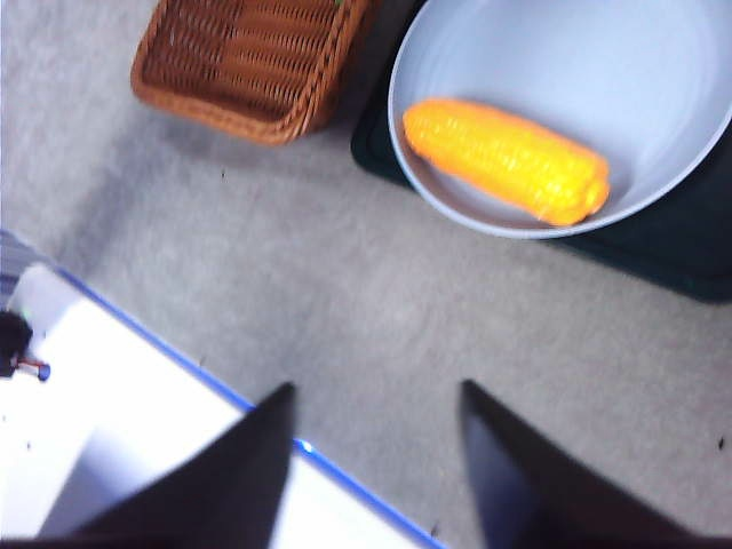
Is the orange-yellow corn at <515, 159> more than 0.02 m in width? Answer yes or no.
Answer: yes
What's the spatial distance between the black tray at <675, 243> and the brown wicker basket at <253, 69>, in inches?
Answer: approx. 13.6 in
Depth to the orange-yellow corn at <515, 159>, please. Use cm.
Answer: approx. 28.2 cm
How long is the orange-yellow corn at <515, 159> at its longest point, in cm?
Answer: approx. 13.1 cm
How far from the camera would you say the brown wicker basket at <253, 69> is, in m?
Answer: approx. 0.439 m
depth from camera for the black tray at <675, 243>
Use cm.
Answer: approx. 27.9 cm
